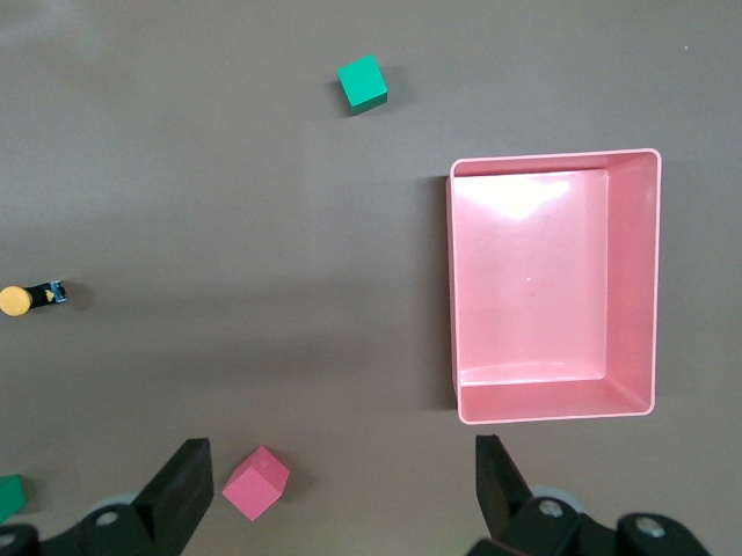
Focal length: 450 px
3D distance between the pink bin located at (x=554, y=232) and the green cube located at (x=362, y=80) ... 13 inches
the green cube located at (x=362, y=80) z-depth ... 22 inches
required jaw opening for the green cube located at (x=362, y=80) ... 2 inches
